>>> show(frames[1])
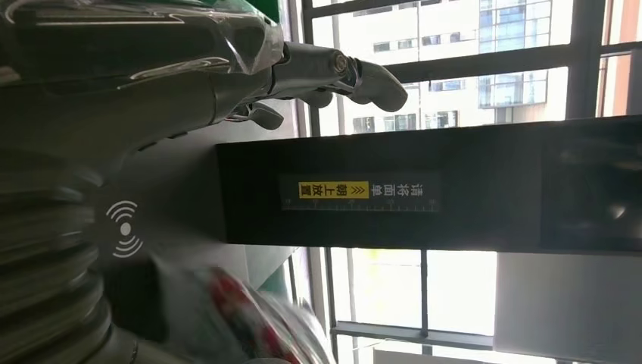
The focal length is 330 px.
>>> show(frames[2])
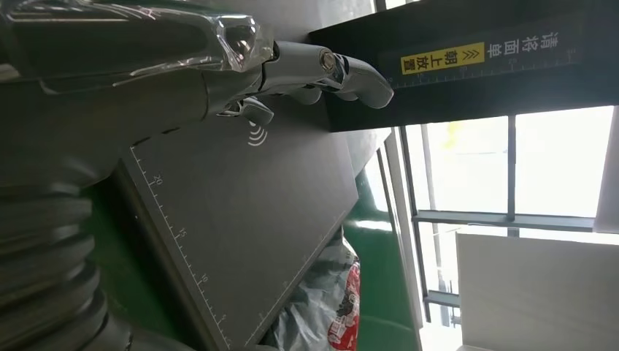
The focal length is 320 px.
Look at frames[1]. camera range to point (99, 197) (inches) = 12
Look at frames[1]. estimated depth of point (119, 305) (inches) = 12
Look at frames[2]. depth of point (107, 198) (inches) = 9
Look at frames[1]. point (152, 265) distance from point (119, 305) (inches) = 2
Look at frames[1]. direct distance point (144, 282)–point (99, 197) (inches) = 4
